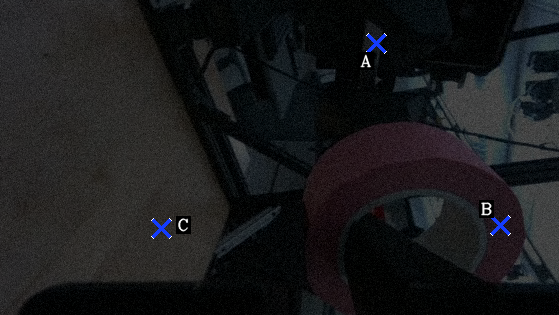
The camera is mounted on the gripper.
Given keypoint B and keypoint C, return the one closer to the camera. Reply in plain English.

That would be keypoint B.

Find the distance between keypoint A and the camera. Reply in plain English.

It's 17.4 centimeters away.

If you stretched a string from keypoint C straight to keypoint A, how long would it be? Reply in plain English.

roughly 38.7 centimeters

